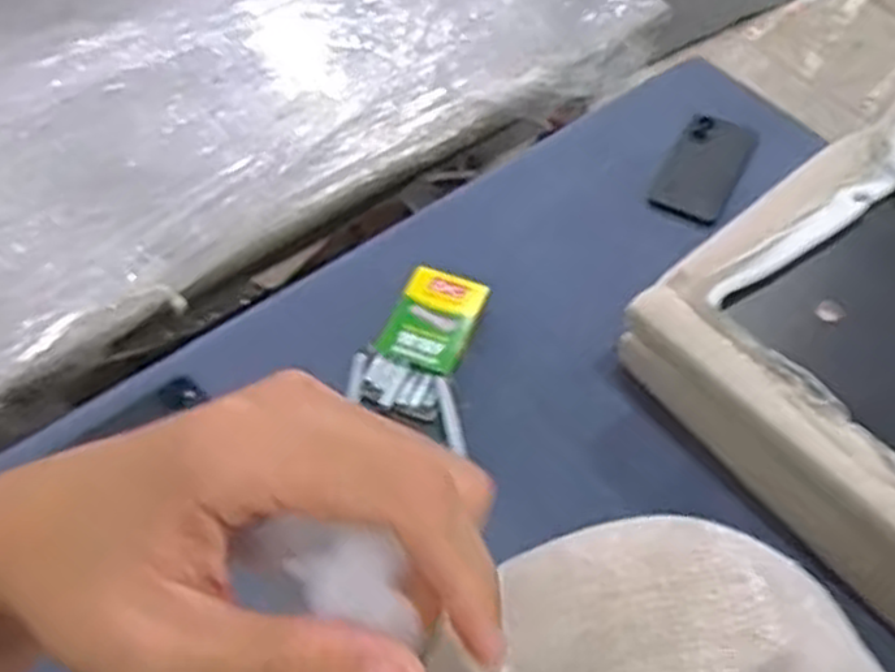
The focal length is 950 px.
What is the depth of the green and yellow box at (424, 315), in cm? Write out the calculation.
Edges: (451, 273), (411, 365)
Physical span across the view ≈ 9.8 cm
Span in pixels = sqrt((451 - 411)^2 + (365 - 273)^2) = 100 px
Depth = focal length * physical span / span in pixels = 950 * 9.8 / 100 = 93.1 cm
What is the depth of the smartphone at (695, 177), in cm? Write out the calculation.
Edges: (729, 120), (678, 216)
Physical span across the view ≈ 12.2 cm
Span in pixels = sqrt((729 - 678)^2 + (216 - 120)^2) = 109 px
Depth = focal length * physical span / span in pixels = 950 * 12.2 / 109 = 106.3 cm
